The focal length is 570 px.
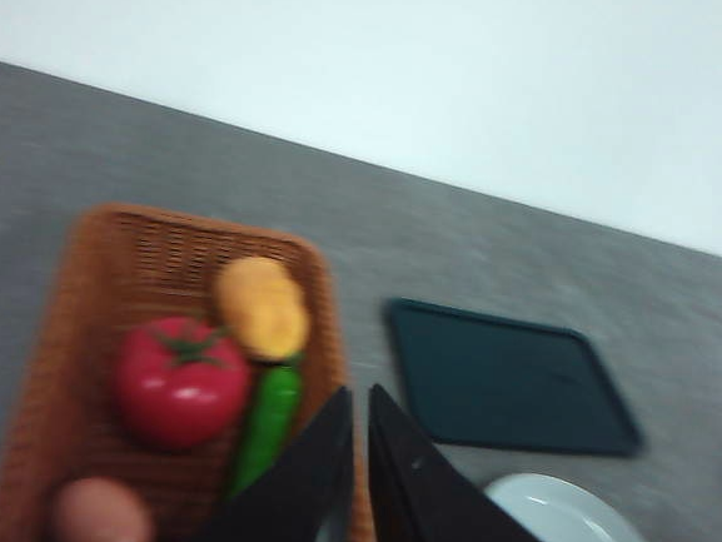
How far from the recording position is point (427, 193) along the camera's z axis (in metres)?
0.803

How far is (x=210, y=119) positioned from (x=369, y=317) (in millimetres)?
344

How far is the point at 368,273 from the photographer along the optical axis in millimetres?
612

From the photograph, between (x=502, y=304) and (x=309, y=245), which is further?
(x=502, y=304)

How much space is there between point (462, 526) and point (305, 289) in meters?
0.407

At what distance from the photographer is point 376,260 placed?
0.635 m

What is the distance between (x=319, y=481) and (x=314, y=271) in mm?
398

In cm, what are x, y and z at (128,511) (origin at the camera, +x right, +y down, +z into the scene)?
(-12.2, 12.6, 30.0)

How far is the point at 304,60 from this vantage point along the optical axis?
2.228 feet

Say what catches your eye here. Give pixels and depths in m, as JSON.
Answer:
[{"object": "orange-yellow fruit", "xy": [262, 307], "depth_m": 0.422}, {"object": "tomato", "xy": [179, 382], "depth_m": 0.340}, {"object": "green vegetable", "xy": [267, 424], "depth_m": 0.384}]

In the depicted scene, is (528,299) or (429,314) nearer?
(429,314)

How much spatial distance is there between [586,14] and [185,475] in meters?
0.674

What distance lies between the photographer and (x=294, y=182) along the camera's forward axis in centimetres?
68.6

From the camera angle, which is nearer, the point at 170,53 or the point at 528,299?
the point at 170,53

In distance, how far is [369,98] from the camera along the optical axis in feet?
2.386

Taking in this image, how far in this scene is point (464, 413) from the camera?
1.672ft

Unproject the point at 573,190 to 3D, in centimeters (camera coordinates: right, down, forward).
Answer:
(33.4, -12.6, 89.4)

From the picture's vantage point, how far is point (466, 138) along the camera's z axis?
796mm
